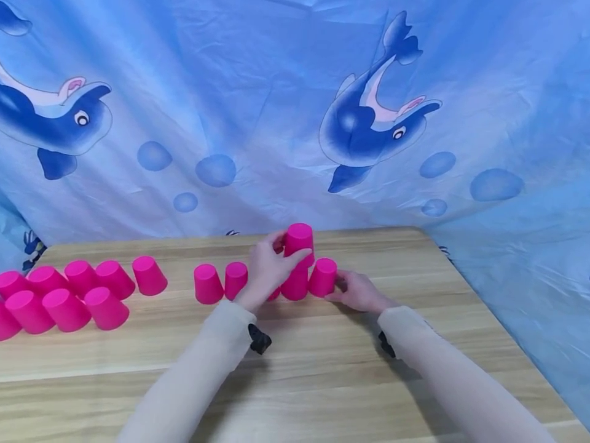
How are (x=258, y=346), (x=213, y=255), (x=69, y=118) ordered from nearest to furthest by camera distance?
(x=258, y=346)
(x=69, y=118)
(x=213, y=255)

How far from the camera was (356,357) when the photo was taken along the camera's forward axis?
0.532 meters

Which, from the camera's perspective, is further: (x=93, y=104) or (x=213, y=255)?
(x=213, y=255)

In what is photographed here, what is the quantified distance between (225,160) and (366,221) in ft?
1.380

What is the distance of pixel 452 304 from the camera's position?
2.126 ft

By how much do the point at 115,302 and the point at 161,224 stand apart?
0.800 feet

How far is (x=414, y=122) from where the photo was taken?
1.946ft

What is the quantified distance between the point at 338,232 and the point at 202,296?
16.83 inches

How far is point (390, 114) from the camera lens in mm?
566

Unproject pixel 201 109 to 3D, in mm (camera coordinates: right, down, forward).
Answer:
(-170, -225, 502)

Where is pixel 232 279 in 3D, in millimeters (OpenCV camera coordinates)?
(-128, 132, 571)

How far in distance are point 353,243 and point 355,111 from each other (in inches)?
14.83

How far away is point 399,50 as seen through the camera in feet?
1.568

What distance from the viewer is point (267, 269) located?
1.421ft

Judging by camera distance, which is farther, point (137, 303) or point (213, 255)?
point (213, 255)

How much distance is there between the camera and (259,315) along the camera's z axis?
1.859ft

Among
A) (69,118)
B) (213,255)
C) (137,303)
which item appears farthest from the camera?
(213,255)

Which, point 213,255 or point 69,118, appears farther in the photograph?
point 213,255

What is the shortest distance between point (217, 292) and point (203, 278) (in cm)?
7.0

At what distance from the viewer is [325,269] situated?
23.28 inches

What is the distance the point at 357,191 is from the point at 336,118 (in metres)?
0.201

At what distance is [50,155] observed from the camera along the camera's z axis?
0.518 m

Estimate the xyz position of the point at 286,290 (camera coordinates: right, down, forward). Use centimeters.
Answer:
(-2.0, 16.4, 61.0)
